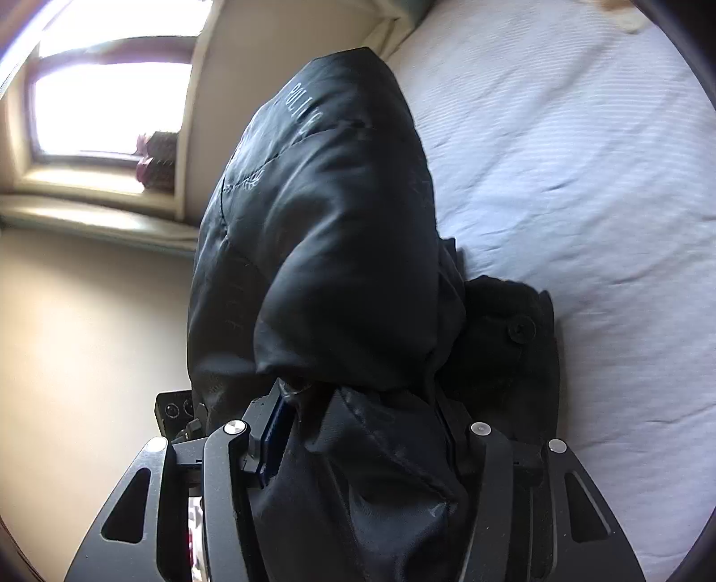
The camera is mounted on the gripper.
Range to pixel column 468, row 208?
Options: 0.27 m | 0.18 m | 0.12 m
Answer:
0.18 m
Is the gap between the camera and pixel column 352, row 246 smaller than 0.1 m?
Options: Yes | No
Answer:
Yes
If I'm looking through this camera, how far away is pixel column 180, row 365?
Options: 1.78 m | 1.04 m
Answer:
1.04 m
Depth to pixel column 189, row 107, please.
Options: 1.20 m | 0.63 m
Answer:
0.63 m
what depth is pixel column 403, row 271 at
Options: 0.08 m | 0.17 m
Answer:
0.08 m
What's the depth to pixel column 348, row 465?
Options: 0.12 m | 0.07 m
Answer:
0.07 m
